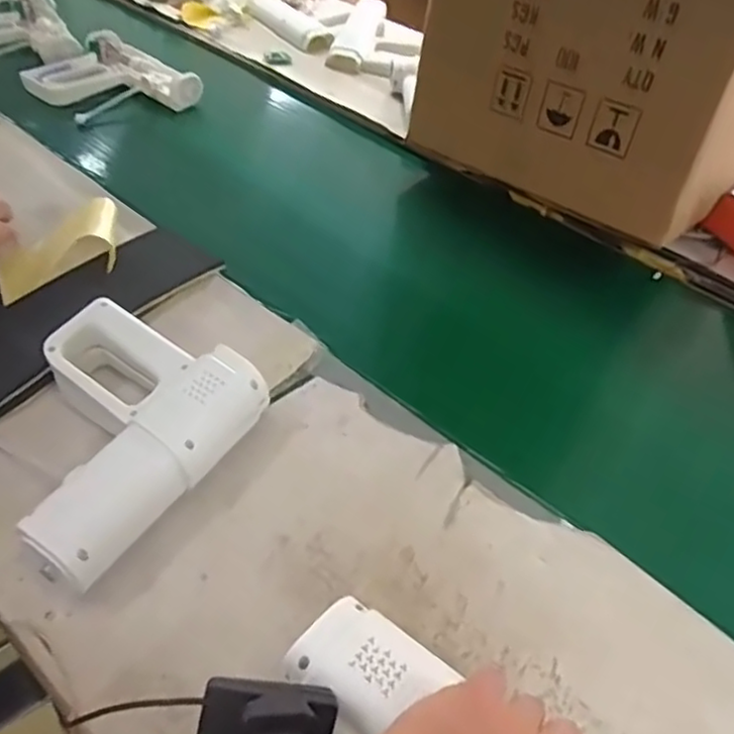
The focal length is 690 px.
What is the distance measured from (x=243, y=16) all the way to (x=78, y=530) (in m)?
1.159

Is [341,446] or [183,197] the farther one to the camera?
[183,197]

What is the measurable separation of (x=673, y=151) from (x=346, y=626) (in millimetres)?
585

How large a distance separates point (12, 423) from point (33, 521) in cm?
15.2

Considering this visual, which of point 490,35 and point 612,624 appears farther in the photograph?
point 490,35

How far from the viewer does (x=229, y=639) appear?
46.8 cm

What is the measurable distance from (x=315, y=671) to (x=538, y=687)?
15.6 cm

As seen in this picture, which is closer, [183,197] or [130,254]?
[130,254]

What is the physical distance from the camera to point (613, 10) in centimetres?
69.6

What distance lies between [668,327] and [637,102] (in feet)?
0.938

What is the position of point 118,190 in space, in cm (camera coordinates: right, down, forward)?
(-50.4, -35.9, 139.0)

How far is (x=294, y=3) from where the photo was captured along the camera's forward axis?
140.4 centimetres

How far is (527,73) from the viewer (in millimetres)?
783

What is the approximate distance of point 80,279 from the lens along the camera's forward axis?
69.1 centimetres

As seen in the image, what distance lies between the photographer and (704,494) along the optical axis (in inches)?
32.80

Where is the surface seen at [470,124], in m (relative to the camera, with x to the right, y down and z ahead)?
(0.130, -0.303, 0.864)

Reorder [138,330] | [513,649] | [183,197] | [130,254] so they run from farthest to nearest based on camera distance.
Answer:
[183,197] → [130,254] → [138,330] → [513,649]

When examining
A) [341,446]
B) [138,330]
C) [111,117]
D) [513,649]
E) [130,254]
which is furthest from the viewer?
[111,117]

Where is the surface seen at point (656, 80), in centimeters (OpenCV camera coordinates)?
(29.3, -29.0, 70.2)

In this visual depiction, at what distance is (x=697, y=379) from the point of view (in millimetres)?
853

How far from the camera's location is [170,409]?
0.532m

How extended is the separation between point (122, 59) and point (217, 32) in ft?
0.778

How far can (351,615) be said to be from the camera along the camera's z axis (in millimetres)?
423
